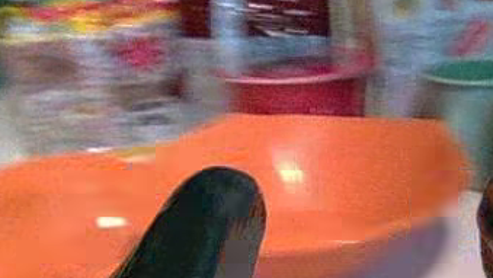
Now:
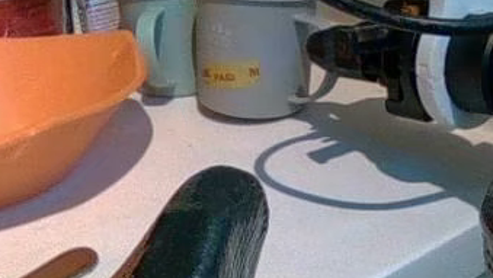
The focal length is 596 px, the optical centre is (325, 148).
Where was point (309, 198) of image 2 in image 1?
out of view
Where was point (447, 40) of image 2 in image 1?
out of view
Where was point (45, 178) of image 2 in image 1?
[357, 273]
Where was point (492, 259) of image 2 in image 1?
on the gripper
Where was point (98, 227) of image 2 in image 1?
out of view
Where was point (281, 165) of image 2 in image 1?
out of view
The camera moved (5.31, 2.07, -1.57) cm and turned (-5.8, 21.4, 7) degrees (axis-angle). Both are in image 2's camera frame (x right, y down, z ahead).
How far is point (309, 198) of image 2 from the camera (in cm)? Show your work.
Match in image 1: out of view, so can't triangulate
Estimated depth ≈ 30.3 cm
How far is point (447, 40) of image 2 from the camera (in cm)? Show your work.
Match in image 1: out of view, so can't triangulate
Estimated depth ≈ 24.6 cm
